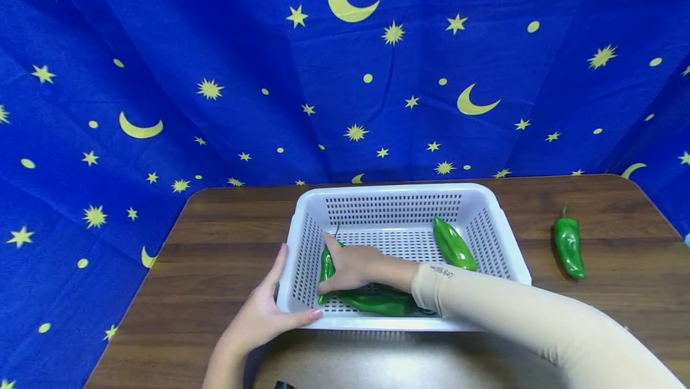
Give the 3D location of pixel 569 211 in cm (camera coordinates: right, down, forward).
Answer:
(44.5, 3.7, 56.8)

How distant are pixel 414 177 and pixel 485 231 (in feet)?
0.754

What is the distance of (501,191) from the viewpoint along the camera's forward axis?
63.5cm

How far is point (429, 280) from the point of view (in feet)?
1.137

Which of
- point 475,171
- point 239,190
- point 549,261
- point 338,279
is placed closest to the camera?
point 338,279

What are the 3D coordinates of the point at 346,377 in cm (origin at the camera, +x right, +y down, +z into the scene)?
(0.3, 29.8, 42.2)

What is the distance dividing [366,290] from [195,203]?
1.591 ft

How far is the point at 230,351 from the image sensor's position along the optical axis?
1.175 ft

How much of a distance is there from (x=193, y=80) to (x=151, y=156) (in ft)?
0.776

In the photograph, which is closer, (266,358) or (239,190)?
(266,358)

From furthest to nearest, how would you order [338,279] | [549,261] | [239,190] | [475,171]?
[239,190]
[475,171]
[549,261]
[338,279]

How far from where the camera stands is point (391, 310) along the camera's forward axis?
443mm

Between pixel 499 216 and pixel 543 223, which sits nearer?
pixel 499 216

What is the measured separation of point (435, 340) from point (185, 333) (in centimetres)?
41.2

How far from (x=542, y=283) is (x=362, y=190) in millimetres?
356

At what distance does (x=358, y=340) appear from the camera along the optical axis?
45.9 cm

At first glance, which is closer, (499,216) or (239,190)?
(499,216)

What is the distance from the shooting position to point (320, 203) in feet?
1.787

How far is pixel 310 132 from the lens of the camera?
0.550m

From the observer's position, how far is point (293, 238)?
48.2 cm

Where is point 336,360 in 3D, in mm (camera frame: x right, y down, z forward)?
(-12, 281, 439)

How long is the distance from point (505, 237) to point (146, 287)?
0.650 metres

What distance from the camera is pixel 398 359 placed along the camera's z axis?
43.2 cm
